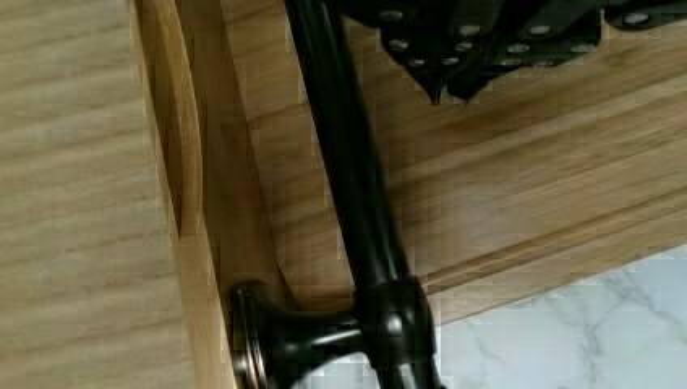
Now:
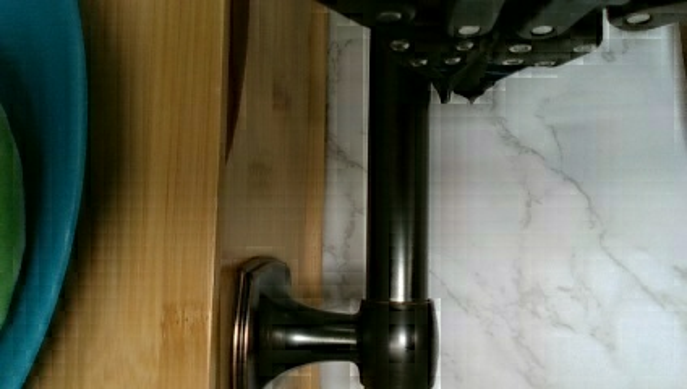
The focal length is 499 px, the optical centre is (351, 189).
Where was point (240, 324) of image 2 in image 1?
moved
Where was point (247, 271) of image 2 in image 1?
on the gripper
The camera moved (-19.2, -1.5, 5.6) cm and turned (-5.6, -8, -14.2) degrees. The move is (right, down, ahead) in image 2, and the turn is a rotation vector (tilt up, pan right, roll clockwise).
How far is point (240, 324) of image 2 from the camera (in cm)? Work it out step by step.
In image 1: it moved, so can't triangulate
Depth ≈ 13.7 cm
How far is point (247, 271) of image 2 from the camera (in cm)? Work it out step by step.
In image 1: it moves with the camera, so can't triangulate
Depth ≈ 14.5 cm
